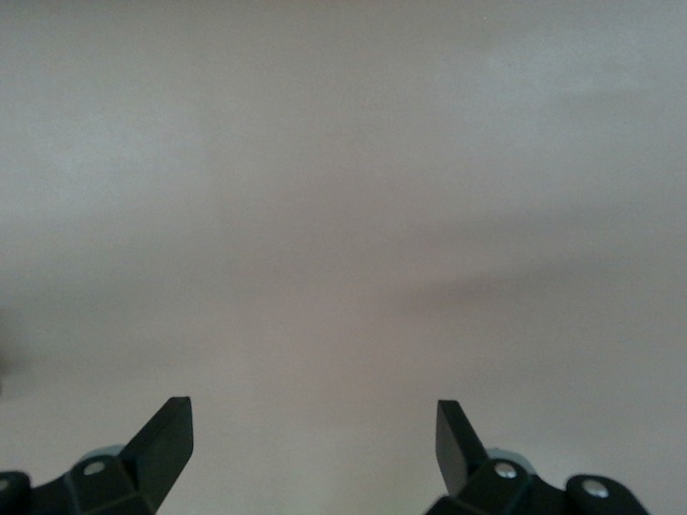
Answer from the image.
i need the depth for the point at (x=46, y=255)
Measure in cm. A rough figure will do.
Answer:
52 centimetres
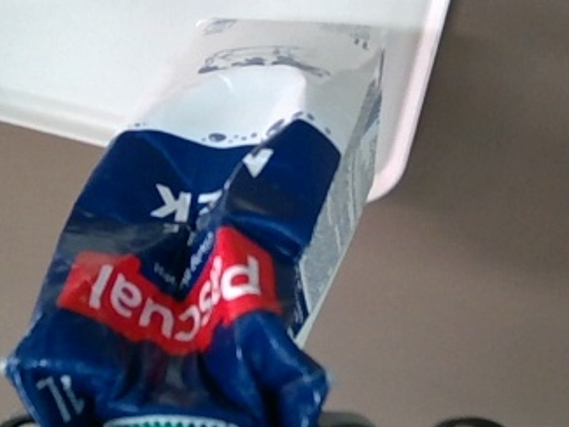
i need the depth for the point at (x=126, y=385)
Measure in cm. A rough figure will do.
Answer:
12 centimetres
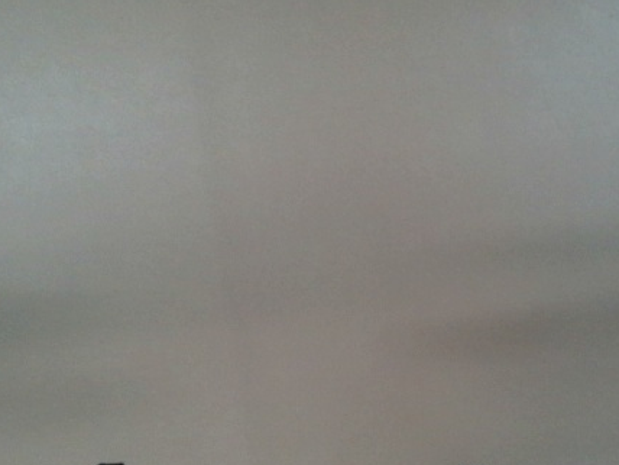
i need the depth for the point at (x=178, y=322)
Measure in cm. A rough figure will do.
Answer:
56 centimetres
